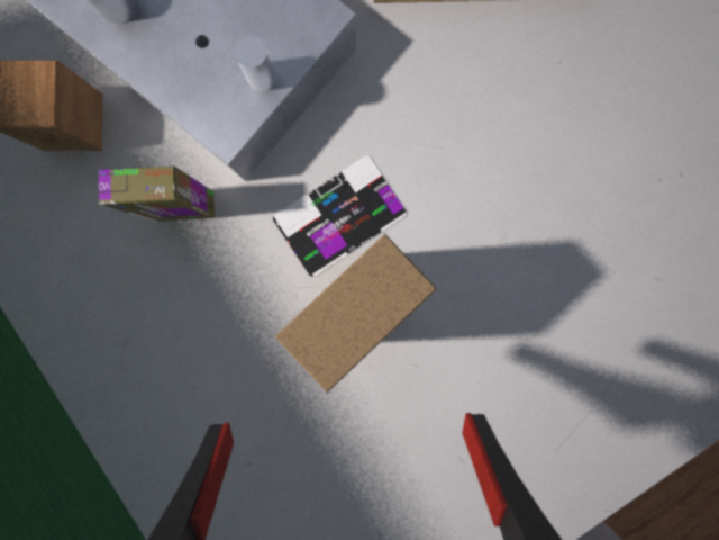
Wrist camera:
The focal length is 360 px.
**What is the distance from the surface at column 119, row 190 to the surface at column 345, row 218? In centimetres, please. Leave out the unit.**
14

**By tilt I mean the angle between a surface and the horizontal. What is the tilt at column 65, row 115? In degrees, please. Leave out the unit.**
90

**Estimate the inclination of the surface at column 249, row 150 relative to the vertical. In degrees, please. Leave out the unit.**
1

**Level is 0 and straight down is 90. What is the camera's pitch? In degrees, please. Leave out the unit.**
88

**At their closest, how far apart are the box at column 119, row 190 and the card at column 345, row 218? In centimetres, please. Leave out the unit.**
4

